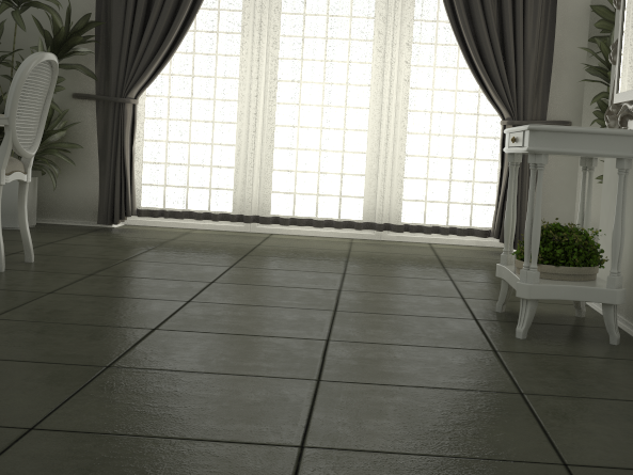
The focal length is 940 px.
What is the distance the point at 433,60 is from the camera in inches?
266

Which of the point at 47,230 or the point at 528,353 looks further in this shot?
the point at 47,230

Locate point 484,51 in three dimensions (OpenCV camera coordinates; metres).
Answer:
(1.16, -1.29, 6.49)

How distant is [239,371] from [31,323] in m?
0.95

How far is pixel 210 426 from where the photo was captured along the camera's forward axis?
2.25m

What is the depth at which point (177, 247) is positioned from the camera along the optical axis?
235 inches

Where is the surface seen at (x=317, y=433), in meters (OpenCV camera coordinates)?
(0.00, 0.46, 2.23)

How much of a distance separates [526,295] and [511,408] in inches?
40.1

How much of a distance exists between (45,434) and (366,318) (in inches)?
73.1

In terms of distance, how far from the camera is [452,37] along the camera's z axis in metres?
6.74

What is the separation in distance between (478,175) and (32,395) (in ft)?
16.0

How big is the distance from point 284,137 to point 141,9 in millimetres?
1350

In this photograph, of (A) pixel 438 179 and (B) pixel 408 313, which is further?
(A) pixel 438 179

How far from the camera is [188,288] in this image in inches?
170

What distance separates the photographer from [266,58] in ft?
22.5

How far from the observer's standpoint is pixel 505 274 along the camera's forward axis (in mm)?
4003

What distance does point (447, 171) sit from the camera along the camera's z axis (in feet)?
22.2

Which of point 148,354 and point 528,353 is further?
point 528,353

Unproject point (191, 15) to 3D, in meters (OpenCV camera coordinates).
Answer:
(-0.88, -1.57, 6.63)

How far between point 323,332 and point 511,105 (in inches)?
139

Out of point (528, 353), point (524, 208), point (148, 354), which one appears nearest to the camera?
point (148, 354)

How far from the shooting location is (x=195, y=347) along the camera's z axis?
309 cm

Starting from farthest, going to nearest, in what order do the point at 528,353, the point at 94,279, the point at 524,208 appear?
the point at 524,208 > the point at 94,279 > the point at 528,353
